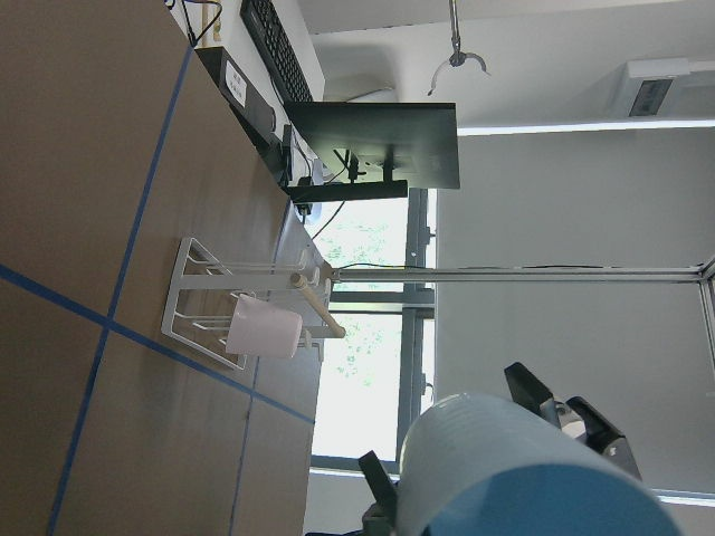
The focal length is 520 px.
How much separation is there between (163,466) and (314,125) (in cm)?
66.8

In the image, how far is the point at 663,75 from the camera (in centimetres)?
219.9

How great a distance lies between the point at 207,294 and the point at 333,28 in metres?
1.839

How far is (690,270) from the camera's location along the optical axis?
120.4 centimetres

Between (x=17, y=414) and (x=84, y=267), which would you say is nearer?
(x=17, y=414)

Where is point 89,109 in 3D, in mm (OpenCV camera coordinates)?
(-270, -163, 522)

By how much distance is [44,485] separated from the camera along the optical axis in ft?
1.529

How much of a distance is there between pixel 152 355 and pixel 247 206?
13.49 inches

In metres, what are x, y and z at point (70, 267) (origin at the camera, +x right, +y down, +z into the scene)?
(-0.276, -0.004, 0.498)

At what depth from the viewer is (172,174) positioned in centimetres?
66.7

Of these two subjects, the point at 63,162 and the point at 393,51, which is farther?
the point at 393,51

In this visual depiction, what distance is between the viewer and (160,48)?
2.094 feet

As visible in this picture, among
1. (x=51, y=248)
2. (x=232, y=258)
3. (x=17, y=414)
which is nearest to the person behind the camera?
(x=17, y=414)

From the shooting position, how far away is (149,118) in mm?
617

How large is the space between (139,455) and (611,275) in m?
1.085

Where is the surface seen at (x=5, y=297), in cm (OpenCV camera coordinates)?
(-29.2, 2.2, 42.8)

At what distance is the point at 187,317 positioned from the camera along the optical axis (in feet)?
2.212

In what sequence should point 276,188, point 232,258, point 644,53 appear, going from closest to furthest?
point 232,258
point 276,188
point 644,53

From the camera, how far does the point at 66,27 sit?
1.610ft

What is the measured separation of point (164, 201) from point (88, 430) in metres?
0.281

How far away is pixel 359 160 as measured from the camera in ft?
3.884

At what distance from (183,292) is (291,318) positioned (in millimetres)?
162

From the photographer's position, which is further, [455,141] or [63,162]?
[455,141]
